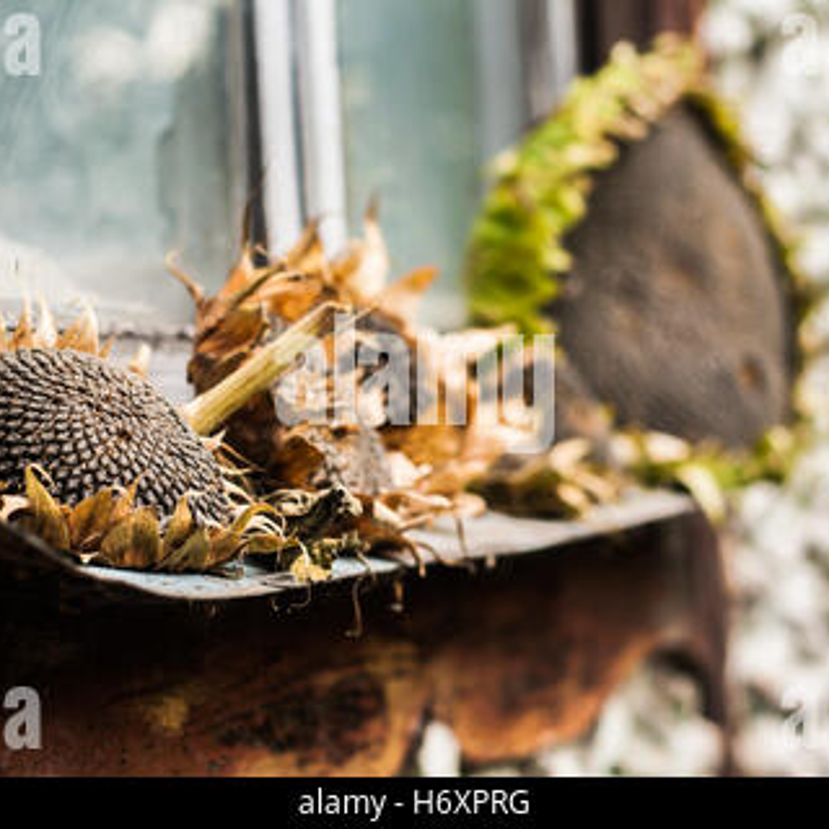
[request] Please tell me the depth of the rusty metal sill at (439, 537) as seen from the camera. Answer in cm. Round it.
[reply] 97
